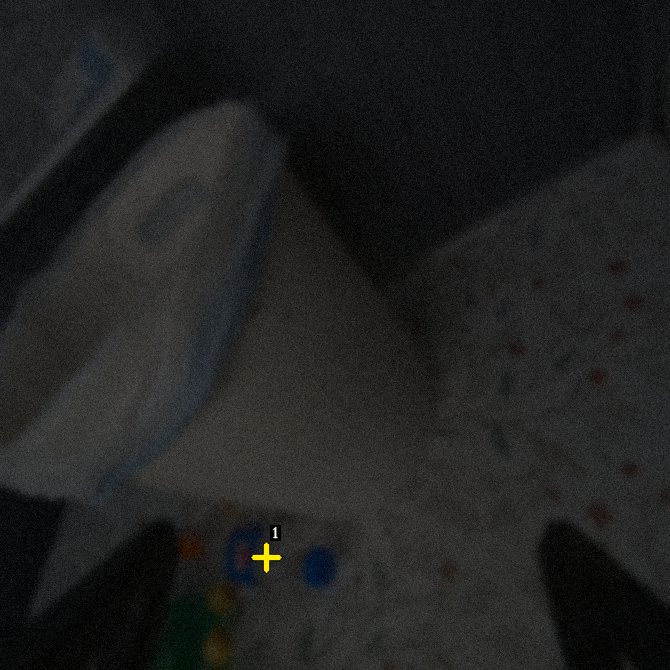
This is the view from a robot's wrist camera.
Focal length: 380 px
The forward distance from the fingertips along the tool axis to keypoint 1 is 16.9 cm.
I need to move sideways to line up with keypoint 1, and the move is 8.7 cm left.
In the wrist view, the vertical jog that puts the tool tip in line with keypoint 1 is 26.0 cm down.
